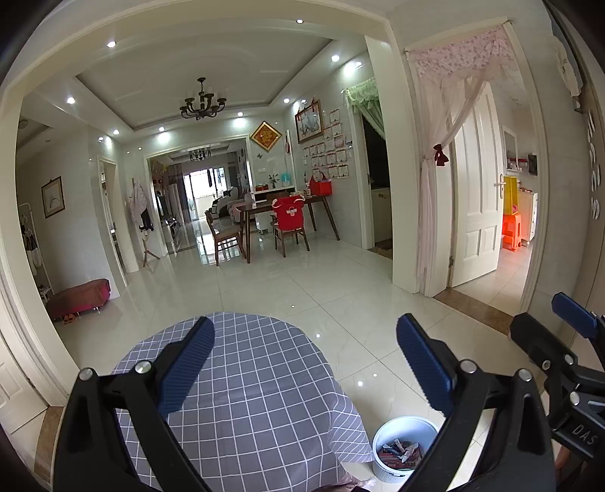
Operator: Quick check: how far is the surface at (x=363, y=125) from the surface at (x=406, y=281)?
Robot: about 1.94 m
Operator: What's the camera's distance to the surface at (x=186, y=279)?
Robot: about 2.82 m
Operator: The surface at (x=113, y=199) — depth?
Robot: about 2.93 m
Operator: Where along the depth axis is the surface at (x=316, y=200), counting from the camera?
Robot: about 3.39 m
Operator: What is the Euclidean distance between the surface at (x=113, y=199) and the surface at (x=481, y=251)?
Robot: about 5.21 m
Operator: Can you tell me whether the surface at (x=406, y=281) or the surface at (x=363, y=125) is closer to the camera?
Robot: the surface at (x=406, y=281)
